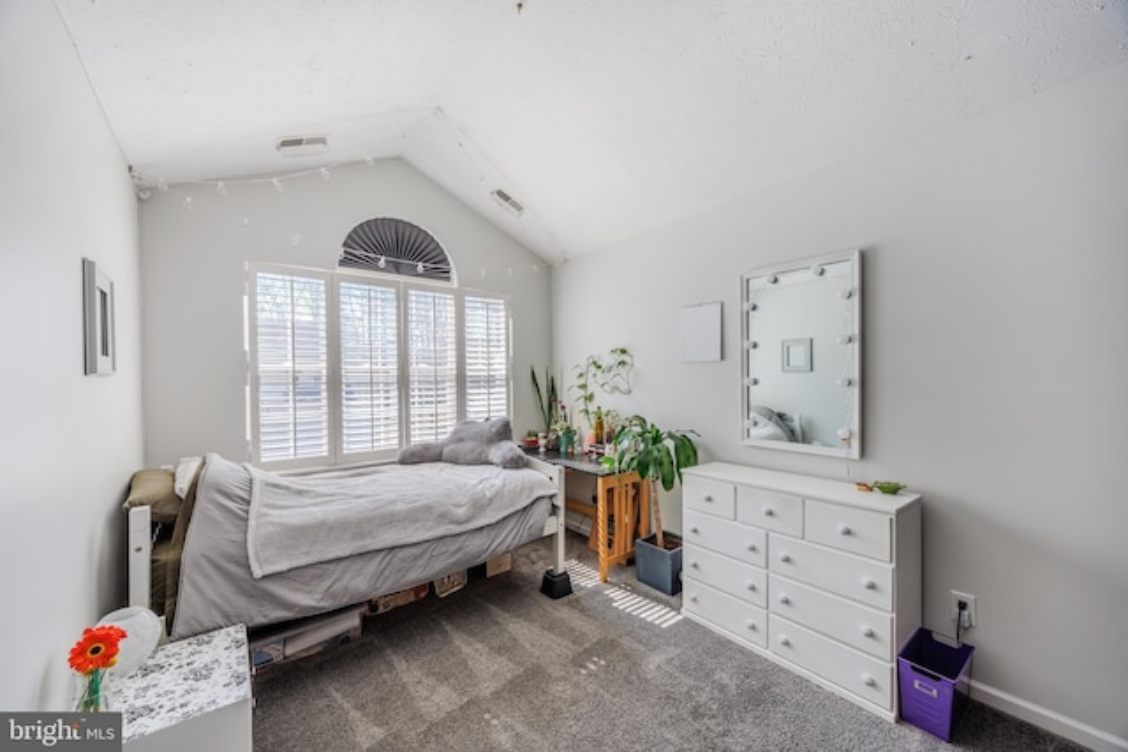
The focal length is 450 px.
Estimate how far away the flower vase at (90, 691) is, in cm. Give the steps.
Edges: (95, 670), (95, 712)
Actual span ≈ 10.9 cm
Span in pixels = 712 - 670 = 42 px
Distance = focal length × actual span / span in pixels = 450 × 10.9 / 42 = 116.8 cm
